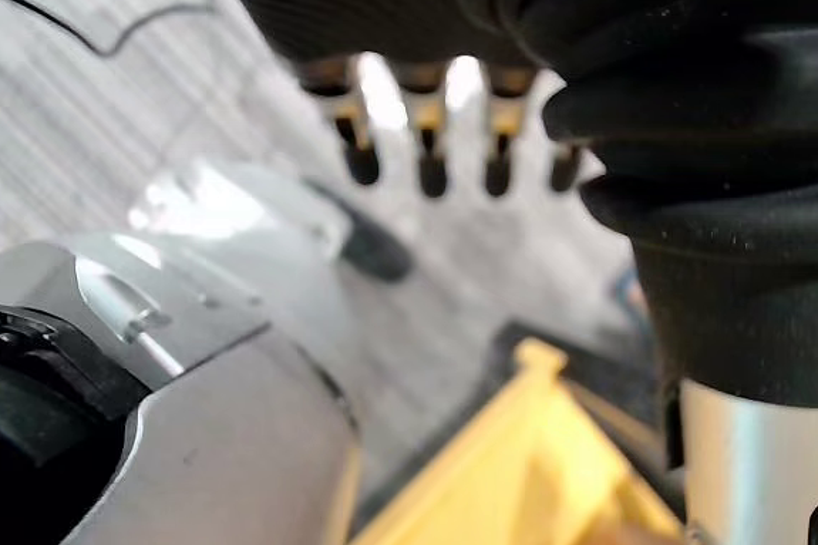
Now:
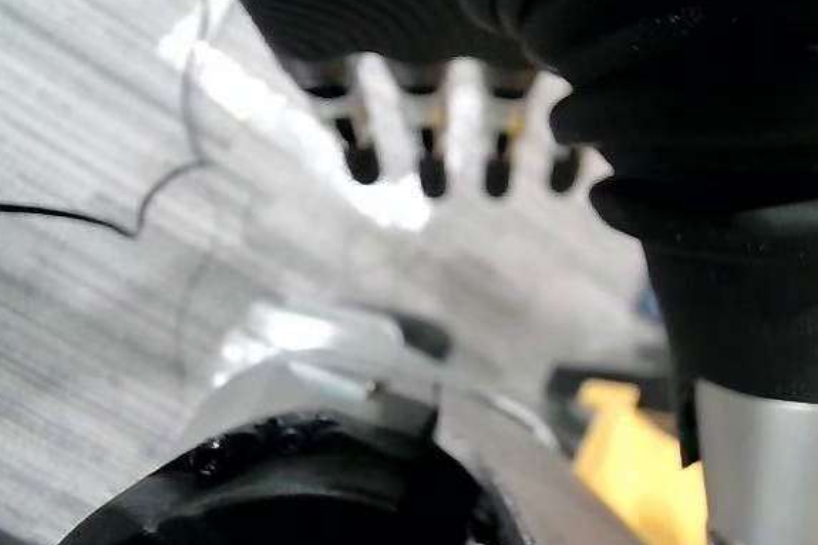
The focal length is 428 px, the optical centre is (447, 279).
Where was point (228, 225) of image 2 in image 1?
[224, 81]
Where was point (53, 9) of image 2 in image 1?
out of view
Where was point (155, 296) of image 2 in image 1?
[135, 130]
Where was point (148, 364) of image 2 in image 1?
[114, 194]
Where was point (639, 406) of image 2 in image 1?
[563, 373]
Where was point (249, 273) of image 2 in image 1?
[232, 135]
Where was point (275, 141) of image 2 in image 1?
hidden
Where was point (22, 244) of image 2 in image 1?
[20, 39]
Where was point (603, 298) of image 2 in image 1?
[583, 270]
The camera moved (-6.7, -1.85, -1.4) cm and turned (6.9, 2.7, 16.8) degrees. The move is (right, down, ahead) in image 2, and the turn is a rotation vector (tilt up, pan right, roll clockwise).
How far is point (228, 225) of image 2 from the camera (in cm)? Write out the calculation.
Same point in image 1: (224, 81)
Lens distortion: small
With the camera's turn undone = (224, 81) rotated by (-6.9, -2.7, -16.8) degrees = (167, 209)
Disparity in x = 167 - 228 = -61 px
Pixels from centre = 167 - 447 = -280 px
Depth = (focal length · move right - pixels from centre · move ahead) / disparity = (428 · (-6.7) - (-280) · (-1.4)) / (-61) = (-2867.6 - 392) / (-61) = -3259.6 / (-61) = 53.4 cm
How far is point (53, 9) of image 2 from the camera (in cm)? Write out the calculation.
Same point in image 1: out of view, so can't triangulate
Depth ≈ 50.0 cm
